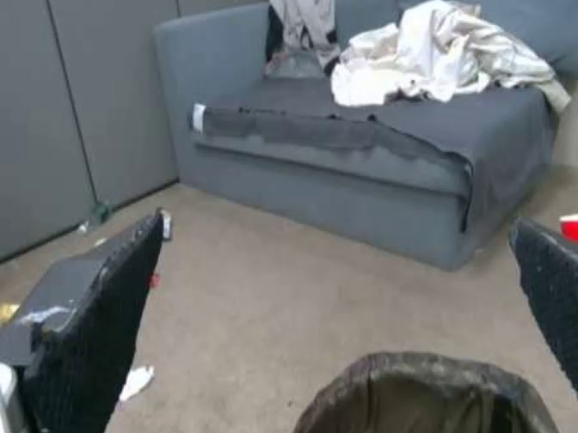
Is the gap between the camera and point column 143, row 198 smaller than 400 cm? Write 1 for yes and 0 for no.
1
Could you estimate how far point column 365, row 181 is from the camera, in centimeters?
122.5 cm
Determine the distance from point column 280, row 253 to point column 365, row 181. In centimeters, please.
31.9 cm
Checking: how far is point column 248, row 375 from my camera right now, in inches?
36.4 in
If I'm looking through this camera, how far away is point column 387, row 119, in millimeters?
1163 mm
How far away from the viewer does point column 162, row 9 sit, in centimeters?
190.0 cm
